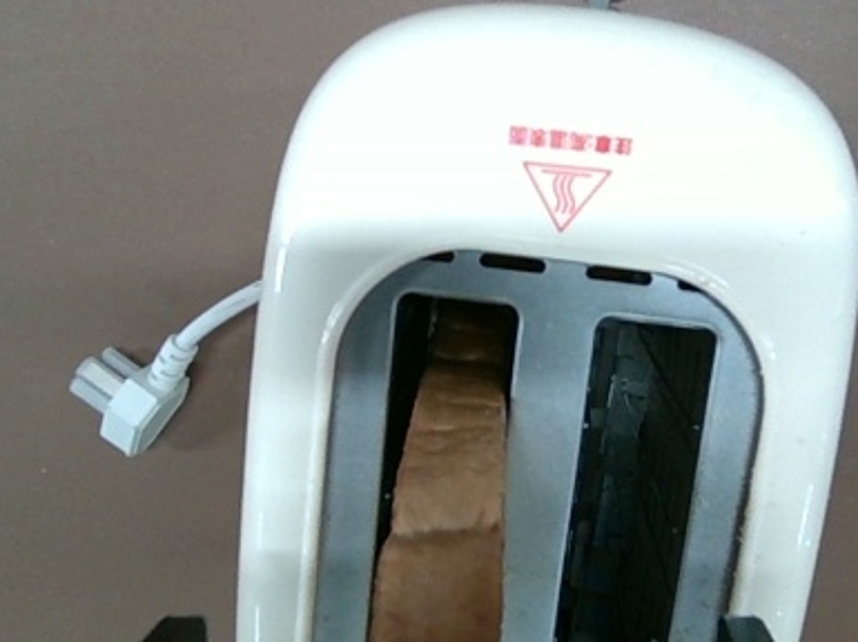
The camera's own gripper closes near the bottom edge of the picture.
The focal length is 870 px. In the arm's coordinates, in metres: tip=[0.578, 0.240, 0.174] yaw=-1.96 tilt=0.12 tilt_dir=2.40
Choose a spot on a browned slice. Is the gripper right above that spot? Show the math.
Browned slice: pixel (435, 591)
Where the gripper would land: (465, 634)
Error right in the image ≈ -0.001 m
Error up in the image ≈ 0.027 m
Image right, in the arm's axes = (cos(yaw), sin(yaw)) = (cos(-1.96), sin(-1.96)) = (-0.379, -0.925)
Image up, in the arm's axes = (-sin(yaw), cos(yaw)) = (0.925, -0.379)
Move = error right * image right + error up * image up = -0.001 * (-0.379, -0.925) + 0.027 * (0.925, -0.379) = (0.025, -0.009) m
New position = tip + move = (0.578, 0.240) + (0.025, -0.009) = (0.603, 0.231) m
Distance to move = sqrt(0.025^2 + (-0.009)^2) = 0.027 m
Lined up (within 0.02 m)? 0.027 >= 0.02, so no
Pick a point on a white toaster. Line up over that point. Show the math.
White toaster: pixel (558, 232)
Where the gripper would land: (465, 634)
Error right in the image ≈ 0.018 m
Error up in the image ≈ 0.074 m
Image right, in the arm's axes = (cos(yaw), sin(yaw)) = (cos(-1.96), sin(-1.96)) = (-0.379, -0.925)
Image up, in the arm's axes = (-sin(yaw), cos(yaw)) = (0.925, -0.379)
Move = error right * image right + error up * image up = 0.018 * (-0.379, -0.925) + 0.074 * (0.925, -0.379) = (0.062, -0.045) m
New position = tip + move = (0.578, 0.240) + (0.062, -0.045) = (0.640, 0.195) m
Distance to move = sqrt(0.062^2 + (-0.045)^2) = 0.077 m
Lined up before moving (within 0.02 m)? 0.077 >= 0.02, so no
